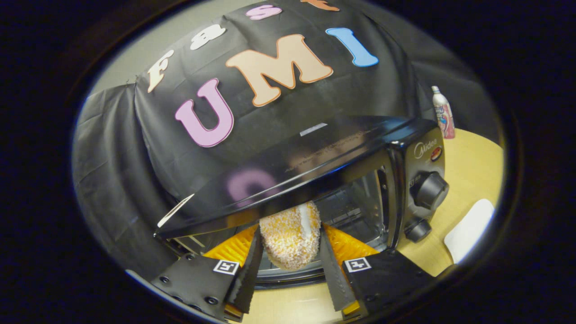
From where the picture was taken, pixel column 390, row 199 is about 11cm away.
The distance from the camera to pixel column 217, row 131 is 56cm.
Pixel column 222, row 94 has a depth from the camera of 49cm.
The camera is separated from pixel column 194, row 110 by 52cm.
